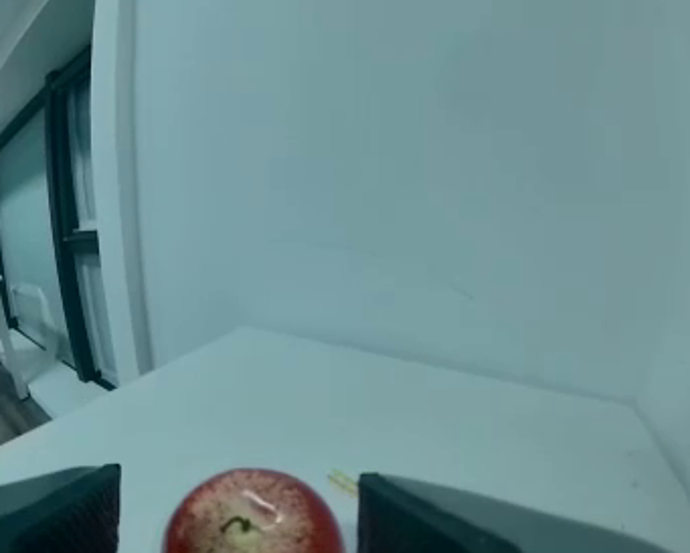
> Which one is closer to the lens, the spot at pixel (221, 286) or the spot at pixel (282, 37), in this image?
spot at pixel (282, 37)
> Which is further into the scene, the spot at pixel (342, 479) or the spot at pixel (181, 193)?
spot at pixel (181, 193)
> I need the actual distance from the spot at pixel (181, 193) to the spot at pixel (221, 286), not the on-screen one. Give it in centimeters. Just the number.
20.6
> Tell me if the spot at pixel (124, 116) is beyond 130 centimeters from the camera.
nope
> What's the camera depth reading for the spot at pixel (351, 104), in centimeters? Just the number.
41.6
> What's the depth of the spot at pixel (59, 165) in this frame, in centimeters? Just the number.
103.1
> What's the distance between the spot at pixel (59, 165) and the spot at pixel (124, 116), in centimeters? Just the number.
102.3
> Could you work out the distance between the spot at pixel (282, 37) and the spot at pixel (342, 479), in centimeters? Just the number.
57.4
